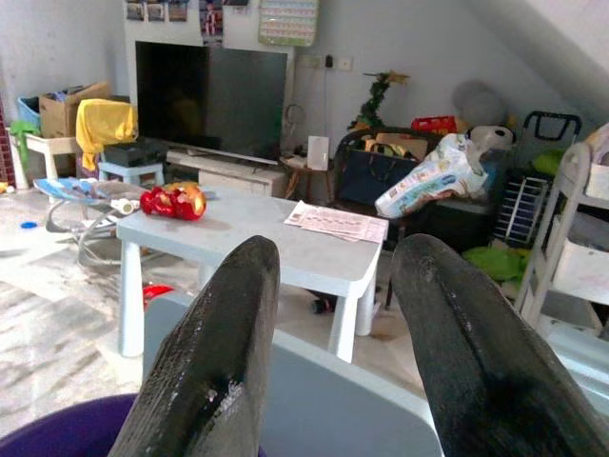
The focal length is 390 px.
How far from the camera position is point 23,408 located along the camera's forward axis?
1.019m

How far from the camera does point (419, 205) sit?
58.03 inches

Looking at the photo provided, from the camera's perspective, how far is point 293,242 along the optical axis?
1.068 meters

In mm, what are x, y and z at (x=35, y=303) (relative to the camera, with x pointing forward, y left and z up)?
(1407, 979, -285)

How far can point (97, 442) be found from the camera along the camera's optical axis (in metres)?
0.382

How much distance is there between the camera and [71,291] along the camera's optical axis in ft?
4.879

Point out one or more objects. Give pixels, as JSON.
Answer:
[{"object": "TV", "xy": [209, 95]}]

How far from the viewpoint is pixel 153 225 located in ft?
3.524

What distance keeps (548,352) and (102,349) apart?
4.608 ft

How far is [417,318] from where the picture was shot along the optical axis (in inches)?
3.13

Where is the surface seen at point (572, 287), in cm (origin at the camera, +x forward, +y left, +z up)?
(114.6, -79.9, -18.5)

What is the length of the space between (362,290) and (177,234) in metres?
0.509

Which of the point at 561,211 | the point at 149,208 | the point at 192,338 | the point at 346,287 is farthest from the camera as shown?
the point at 561,211

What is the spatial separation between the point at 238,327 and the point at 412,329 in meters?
0.040

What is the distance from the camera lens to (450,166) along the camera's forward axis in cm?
138.8

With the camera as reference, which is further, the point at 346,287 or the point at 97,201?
the point at 97,201

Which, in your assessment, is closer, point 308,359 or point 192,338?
point 192,338

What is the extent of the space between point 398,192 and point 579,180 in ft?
1.839
